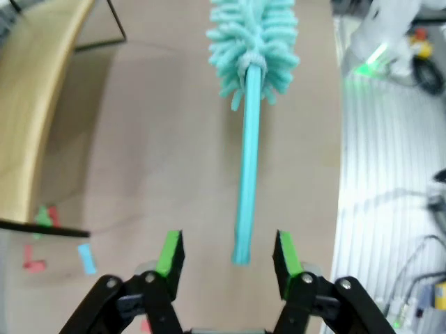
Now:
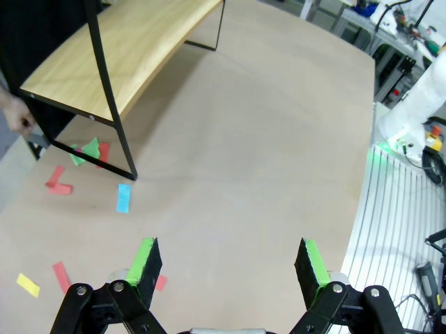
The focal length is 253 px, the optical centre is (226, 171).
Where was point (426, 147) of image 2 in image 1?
[413, 55]
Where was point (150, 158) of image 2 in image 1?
[94, 207]
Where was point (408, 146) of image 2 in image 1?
[390, 62]
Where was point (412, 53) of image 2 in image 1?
out of view
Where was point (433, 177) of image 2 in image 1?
[428, 88]
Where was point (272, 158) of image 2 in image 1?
[221, 155]
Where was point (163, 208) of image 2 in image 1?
[125, 256]
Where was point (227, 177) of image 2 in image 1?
[176, 199]
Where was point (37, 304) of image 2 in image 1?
out of view
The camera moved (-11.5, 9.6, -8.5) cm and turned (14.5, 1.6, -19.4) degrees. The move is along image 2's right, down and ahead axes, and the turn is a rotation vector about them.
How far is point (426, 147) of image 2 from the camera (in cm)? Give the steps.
Same point in image 1: (413, 55)
Lens distortion: too large to triangulate
Depth by eye: about 76.0 cm
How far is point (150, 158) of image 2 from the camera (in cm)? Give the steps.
Same point in image 1: (94, 207)
Lens distortion: too large to triangulate
Depth by eye: about 44.1 cm
